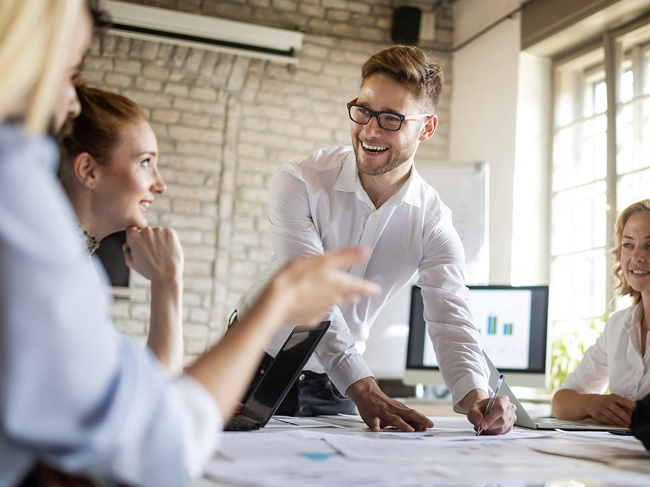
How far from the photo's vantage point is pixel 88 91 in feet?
4.88

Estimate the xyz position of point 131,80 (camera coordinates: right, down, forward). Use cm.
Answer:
(-149, -125, 533)

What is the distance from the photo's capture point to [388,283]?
7.01ft

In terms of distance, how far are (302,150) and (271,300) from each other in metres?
5.02

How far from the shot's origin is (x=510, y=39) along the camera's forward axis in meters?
5.38

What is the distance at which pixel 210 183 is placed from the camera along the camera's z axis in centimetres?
539

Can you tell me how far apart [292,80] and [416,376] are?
3.21 meters

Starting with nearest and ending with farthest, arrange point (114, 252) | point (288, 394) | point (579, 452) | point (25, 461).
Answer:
point (25, 461) < point (579, 452) < point (288, 394) < point (114, 252)

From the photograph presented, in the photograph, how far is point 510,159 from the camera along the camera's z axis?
207 inches

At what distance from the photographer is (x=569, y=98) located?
530 centimetres

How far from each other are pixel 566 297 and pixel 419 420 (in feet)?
12.7

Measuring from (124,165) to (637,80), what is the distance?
413cm

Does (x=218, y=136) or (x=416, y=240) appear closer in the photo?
(x=416, y=240)

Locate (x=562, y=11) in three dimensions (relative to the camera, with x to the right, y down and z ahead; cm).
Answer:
(169, -165, 482)

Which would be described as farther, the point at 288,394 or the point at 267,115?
the point at 267,115

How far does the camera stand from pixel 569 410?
221 cm

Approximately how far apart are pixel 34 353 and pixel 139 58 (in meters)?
5.20

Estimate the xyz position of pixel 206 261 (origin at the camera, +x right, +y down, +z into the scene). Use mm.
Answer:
(-907, 137, 5312)

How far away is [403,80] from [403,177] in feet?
0.97

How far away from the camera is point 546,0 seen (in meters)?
4.96

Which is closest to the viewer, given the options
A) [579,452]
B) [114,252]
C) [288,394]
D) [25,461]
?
[25,461]

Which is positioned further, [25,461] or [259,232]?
[259,232]

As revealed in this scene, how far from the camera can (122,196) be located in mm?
1500
